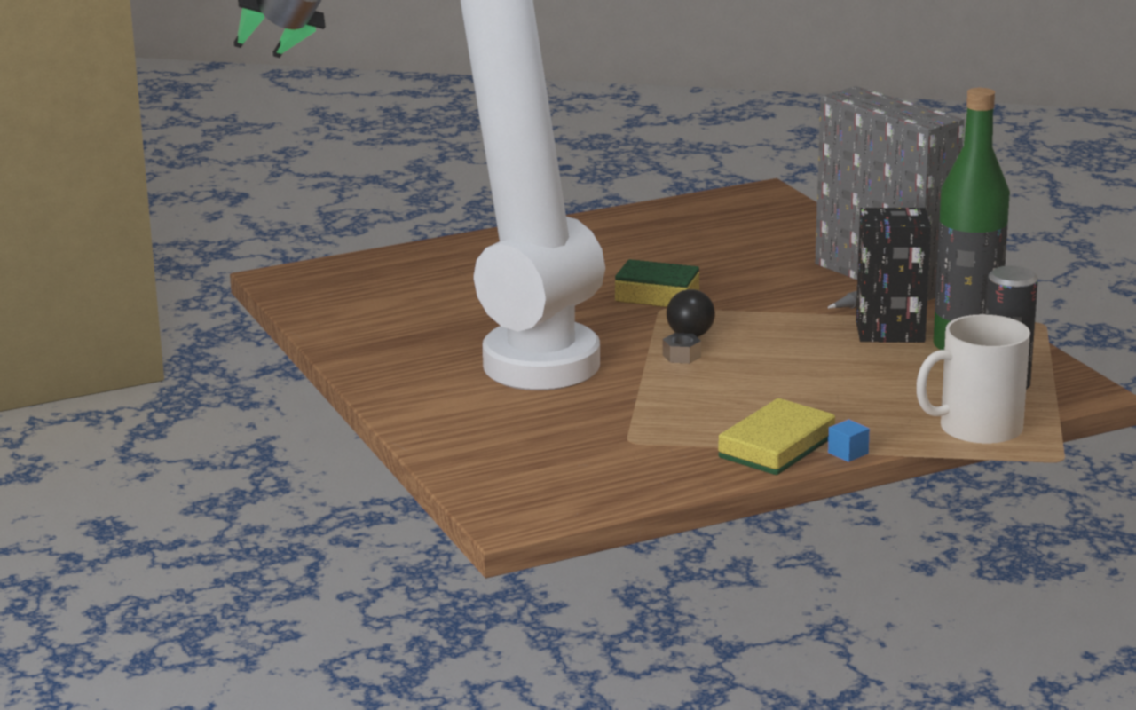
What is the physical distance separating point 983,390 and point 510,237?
536 mm

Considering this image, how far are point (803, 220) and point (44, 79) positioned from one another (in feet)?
5.601

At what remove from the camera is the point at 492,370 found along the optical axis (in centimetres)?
263.6

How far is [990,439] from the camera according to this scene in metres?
2.479

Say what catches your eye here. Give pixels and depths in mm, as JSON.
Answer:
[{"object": "sponge", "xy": [653, 281], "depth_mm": 2821}]

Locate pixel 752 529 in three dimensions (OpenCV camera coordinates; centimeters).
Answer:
(30.8, 29.2, 395.7)

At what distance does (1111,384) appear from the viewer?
2612mm

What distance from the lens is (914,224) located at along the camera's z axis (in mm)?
2673

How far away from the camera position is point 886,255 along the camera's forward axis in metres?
2.682

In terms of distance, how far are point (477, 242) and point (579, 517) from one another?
77.1 cm

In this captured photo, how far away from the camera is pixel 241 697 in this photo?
11.478 feet

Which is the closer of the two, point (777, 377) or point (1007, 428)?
point (1007, 428)

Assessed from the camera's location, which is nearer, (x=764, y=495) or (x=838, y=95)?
(x=764, y=495)

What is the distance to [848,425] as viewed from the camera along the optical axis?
2.456 m

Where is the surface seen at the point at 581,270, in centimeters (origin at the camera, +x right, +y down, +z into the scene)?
(1.5, -9.3, 260.7)

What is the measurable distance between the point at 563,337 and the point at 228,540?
1.470m

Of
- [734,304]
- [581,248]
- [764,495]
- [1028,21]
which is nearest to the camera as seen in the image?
[764,495]

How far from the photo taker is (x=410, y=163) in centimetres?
568.5
